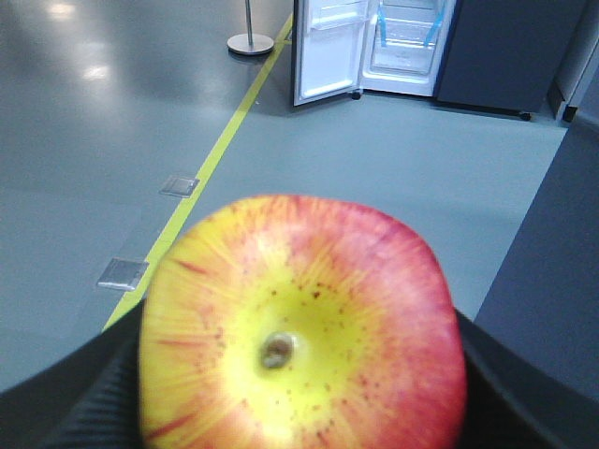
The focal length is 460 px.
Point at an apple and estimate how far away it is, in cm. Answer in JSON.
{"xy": [300, 323], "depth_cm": 8.9}
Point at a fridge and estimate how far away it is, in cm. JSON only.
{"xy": [354, 46], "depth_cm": 217.2}
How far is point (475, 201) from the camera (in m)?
1.763
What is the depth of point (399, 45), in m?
2.288
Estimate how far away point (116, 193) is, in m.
1.739
